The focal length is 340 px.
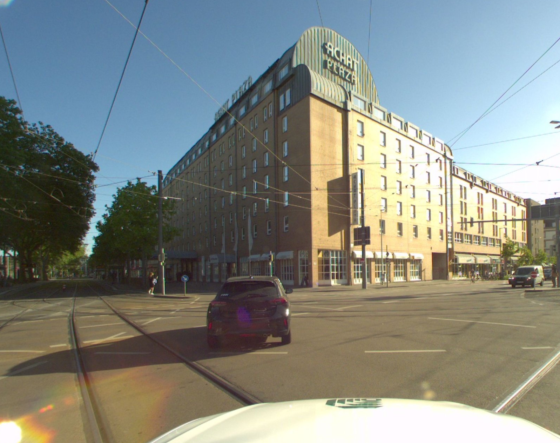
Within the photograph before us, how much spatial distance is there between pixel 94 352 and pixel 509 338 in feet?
28.4

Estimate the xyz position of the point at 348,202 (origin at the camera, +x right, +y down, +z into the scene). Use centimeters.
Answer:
(776, -219, 3765)

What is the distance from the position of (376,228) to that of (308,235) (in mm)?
10496

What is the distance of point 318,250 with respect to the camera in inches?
1415

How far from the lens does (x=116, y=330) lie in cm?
1085

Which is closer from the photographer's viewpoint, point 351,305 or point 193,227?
point 351,305

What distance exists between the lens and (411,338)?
6.85 metres

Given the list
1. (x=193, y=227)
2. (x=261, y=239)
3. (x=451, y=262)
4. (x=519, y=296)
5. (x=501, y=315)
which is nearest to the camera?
(x=501, y=315)

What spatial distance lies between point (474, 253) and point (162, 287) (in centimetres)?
5448

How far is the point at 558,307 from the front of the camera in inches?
410

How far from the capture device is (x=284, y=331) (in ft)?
21.3

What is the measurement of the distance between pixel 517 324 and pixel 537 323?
1.78 ft

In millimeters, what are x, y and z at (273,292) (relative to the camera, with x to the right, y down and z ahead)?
(-98, 1401, 6875)

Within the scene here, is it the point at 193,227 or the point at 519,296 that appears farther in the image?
the point at 193,227

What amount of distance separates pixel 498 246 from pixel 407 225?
34356 mm

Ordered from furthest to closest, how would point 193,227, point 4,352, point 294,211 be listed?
point 193,227, point 294,211, point 4,352

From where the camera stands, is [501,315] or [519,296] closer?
[501,315]

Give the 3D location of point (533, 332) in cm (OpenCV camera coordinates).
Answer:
(581, 245, 661)

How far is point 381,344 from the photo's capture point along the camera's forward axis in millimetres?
6462

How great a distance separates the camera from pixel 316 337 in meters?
7.57

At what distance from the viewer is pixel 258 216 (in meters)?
44.8

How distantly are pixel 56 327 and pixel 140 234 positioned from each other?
2071 cm

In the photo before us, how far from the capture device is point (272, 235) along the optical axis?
135ft
